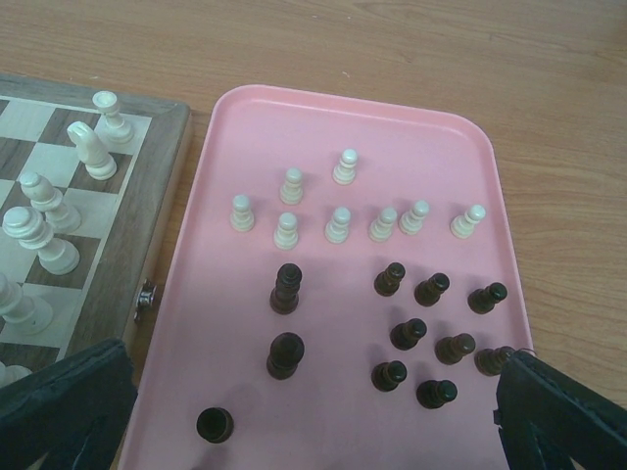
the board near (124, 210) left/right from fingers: Left 11.6 cm.
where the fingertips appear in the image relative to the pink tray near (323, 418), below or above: Above.
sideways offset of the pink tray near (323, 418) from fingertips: Right 0.3 cm.
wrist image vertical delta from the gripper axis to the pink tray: Down 10.8 cm.
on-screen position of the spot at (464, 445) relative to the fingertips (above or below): Below.
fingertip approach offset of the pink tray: 7.2 cm.
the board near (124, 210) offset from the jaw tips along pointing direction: 13.7 cm.
